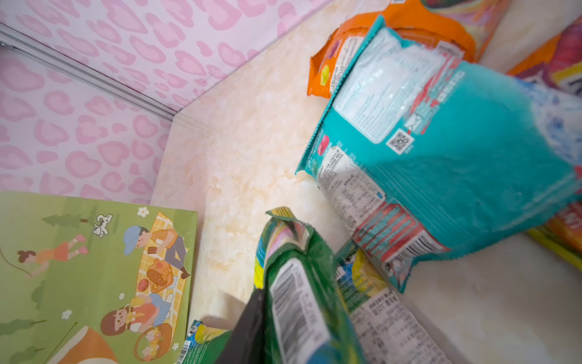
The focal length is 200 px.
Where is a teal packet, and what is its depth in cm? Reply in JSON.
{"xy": [456, 158], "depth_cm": 10.9}
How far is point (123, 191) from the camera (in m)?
0.642
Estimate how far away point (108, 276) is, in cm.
23.8
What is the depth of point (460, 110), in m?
0.110
